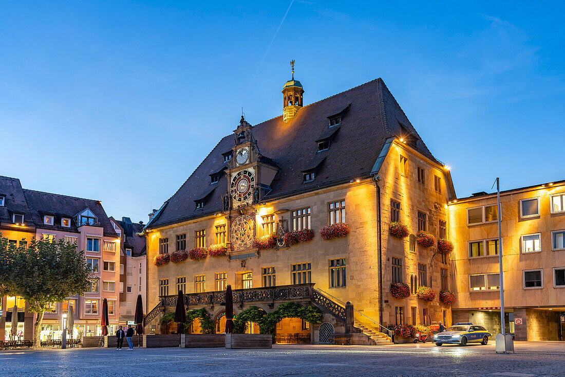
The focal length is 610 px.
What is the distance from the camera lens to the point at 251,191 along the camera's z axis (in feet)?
152

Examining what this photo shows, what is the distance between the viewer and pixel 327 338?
36.0 m

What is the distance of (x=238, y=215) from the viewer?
47.2 m

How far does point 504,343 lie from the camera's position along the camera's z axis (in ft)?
81.9

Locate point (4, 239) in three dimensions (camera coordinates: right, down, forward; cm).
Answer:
(-2109, 390, 4609)

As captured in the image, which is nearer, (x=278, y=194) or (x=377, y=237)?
(x=377, y=237)

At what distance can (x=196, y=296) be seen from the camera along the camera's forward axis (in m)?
46.7

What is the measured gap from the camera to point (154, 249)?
5612 centimetres

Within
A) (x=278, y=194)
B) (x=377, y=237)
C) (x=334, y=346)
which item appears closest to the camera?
(x=334, y=346)

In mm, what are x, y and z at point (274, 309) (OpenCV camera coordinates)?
(-521, 7900, 39781)

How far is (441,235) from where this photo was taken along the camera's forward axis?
148 ft

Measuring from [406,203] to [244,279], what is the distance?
1380 centimetres

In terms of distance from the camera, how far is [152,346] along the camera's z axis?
1446 inches

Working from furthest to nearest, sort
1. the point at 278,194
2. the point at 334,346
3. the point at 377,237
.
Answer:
1. the point at 278,194
2. the point at 377,237
3. the point at 334,346

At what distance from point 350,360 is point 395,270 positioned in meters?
19.3

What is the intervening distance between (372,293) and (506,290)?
11.0 meters

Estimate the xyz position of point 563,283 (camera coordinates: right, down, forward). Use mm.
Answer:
(18243, 6142, 39500)

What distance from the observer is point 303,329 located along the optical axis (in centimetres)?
4062

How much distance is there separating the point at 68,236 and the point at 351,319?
44.4m

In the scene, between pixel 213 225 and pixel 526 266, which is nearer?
pixel 526 266

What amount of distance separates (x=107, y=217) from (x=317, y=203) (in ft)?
136

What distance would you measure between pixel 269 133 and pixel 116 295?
32499 mm

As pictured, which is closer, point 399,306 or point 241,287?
point 399,306
